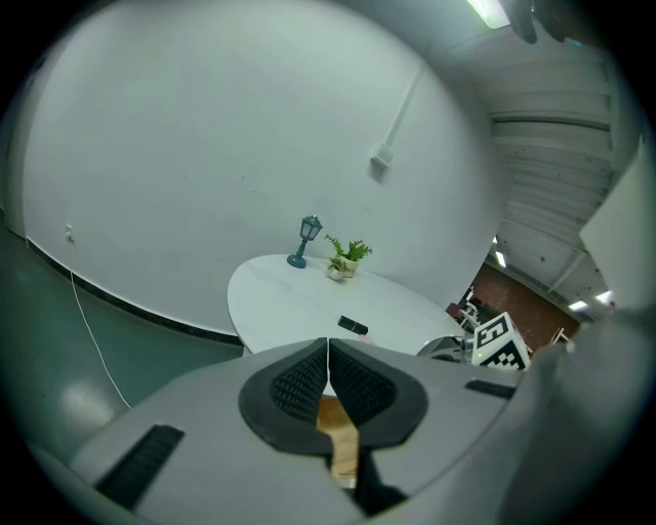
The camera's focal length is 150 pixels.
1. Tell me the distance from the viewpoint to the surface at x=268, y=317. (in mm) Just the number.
280
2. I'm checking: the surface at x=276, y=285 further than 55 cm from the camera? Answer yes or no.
No
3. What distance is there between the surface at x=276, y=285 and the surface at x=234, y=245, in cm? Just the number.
41.4
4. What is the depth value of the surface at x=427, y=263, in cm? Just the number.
109.2
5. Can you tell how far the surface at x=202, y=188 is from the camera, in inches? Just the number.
19.9
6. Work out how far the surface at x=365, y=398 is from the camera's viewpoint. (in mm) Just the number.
66
